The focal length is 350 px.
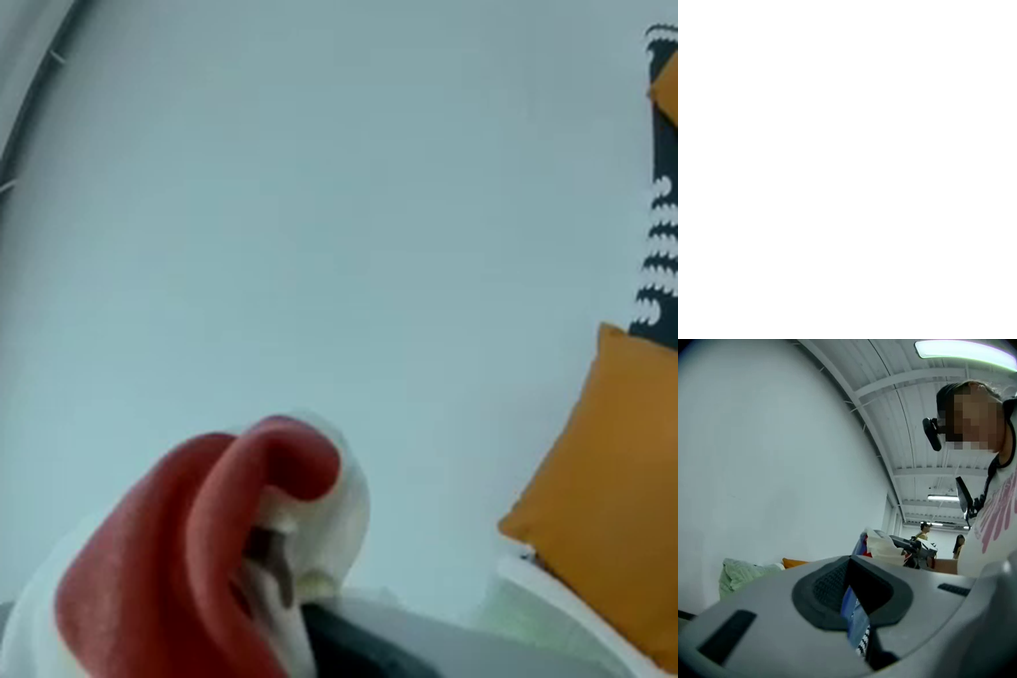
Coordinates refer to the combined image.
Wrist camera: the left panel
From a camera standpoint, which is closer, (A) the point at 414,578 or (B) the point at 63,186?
(A) the point at 414,578

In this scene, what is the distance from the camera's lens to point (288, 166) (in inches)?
29.85

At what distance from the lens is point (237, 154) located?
0.786 metres

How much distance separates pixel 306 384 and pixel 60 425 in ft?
2.590

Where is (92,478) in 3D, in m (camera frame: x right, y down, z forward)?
(-0.674, 0.389, 0.749)

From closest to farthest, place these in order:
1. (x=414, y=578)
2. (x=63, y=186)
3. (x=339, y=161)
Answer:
(x=414, y=578) → (x=339, y=161) → (x=63, y=186)

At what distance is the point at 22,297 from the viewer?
0.887 metres

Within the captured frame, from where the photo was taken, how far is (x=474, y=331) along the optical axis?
2.151ft

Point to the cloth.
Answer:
[182, 623]

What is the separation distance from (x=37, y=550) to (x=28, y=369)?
0.694 meters

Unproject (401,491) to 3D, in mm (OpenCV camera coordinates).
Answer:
(127, 269, 632)

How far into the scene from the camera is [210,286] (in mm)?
757

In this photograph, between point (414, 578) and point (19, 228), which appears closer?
point (414, 578)

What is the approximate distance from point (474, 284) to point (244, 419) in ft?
1.669

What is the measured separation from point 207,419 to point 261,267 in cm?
35.2

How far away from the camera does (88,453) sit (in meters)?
0.764

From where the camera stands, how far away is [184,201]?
798 millimetres

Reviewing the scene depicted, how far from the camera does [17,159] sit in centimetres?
99.0
